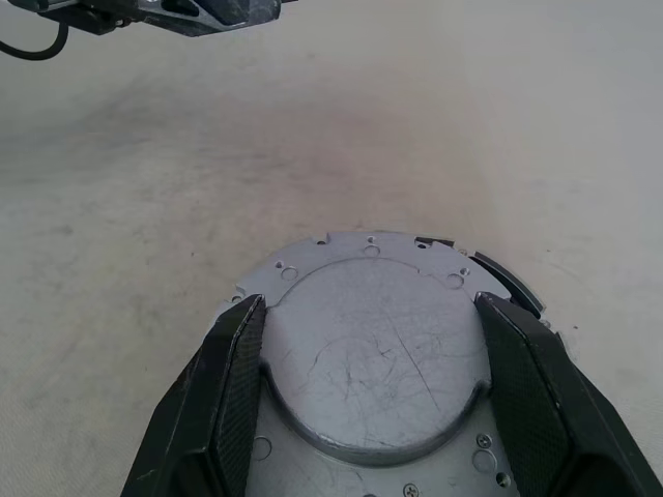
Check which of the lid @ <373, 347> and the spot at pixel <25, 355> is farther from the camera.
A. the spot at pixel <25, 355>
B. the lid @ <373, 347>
A
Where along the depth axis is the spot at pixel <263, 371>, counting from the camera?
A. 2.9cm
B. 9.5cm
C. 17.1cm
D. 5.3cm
B
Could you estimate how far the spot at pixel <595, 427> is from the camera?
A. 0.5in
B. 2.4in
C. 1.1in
B
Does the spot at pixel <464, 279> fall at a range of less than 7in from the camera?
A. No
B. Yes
B
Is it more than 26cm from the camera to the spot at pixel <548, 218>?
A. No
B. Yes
A
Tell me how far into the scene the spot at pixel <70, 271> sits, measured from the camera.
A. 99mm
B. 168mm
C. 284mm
B
